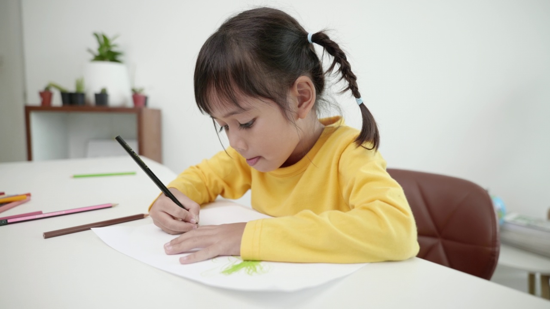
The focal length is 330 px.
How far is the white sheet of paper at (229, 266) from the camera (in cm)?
40.6
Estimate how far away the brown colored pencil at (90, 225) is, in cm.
56.1
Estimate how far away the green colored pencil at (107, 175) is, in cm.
99.1
